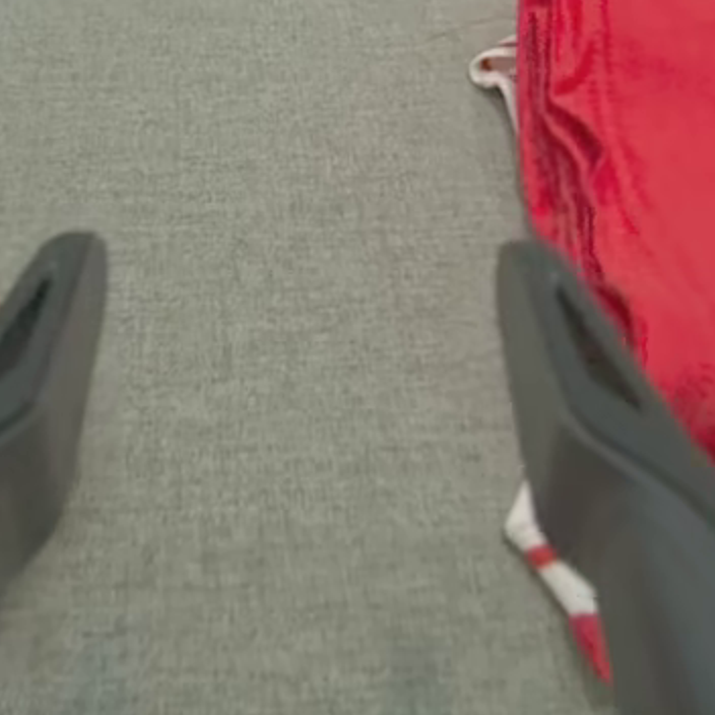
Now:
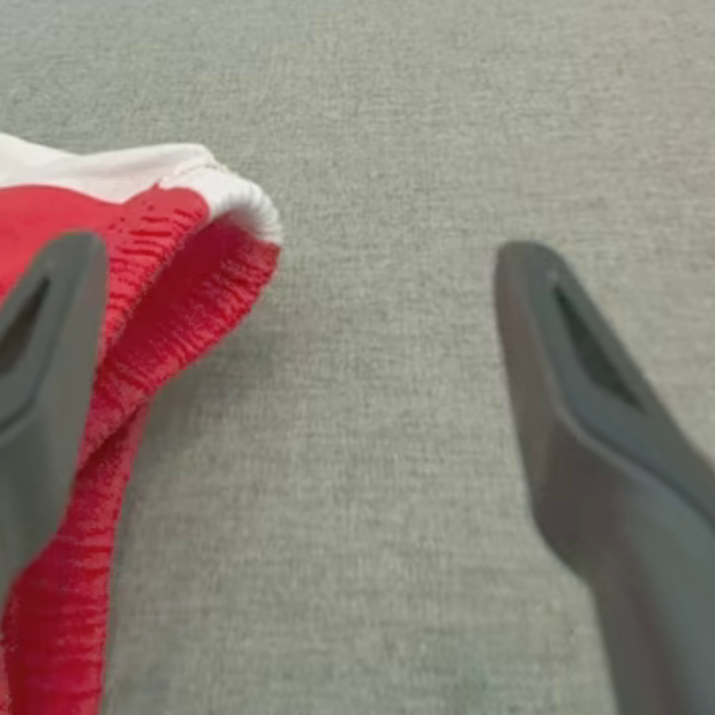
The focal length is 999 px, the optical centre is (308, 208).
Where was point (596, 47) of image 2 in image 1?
[276, 14]
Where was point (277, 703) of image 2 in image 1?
out of view
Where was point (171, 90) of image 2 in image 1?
out of view
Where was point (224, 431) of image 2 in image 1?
out of view
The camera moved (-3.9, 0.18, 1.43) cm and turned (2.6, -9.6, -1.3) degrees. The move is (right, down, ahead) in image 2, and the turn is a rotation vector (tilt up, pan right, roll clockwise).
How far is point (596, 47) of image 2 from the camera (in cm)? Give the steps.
In image 1: (276, 14)
Lens distortion: small
With the camera's turn undone = (276, 14) rotated by (-2.6, 9.6, 1.3) degrees = (448, 60)
Disparity in x = 448 − 596 = -148 px
Pixels from centre = 448 − 308 = 140 px
Depth = (focal length × move right − pixels from centre × move ahead) ÷ disparity = (999 × (-3.9) − 140 × 1.43) ÷ (-148) = (-3896.1 − 200.2) ÷ (-148) = -4096.3 ÷ (-148) = 27.7 cm
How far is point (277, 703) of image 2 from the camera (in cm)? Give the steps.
In image 1: out of view, so can't triangulate
Depth ≈ 14.4 cm
